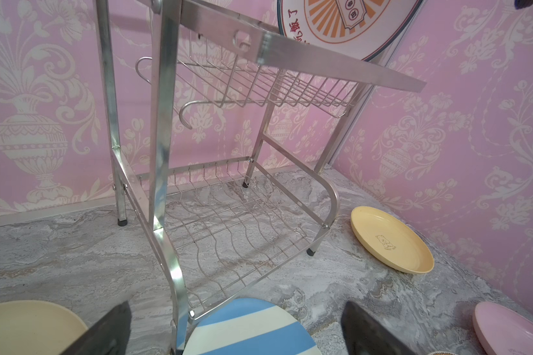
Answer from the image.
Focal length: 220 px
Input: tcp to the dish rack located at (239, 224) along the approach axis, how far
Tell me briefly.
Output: It's 33.4 centimeters.
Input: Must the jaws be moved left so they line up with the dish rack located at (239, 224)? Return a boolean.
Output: false
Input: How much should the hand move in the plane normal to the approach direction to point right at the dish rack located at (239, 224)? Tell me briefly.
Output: Move 1.2 centimeters right and 19.2 centimeters down.
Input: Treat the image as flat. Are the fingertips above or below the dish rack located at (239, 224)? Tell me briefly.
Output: The fingertips appear below the dish rack located at (239, 224) in the image.
